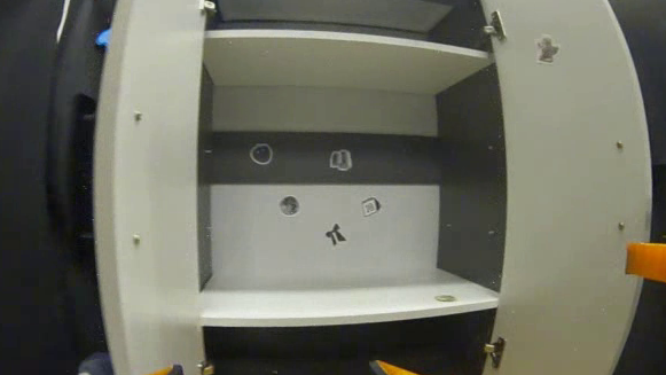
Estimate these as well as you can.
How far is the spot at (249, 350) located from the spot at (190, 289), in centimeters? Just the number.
36.2

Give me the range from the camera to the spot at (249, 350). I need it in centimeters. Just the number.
64.2

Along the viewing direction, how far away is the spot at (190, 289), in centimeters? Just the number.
36.8

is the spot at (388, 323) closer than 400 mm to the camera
no

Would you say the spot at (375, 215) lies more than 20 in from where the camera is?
yes

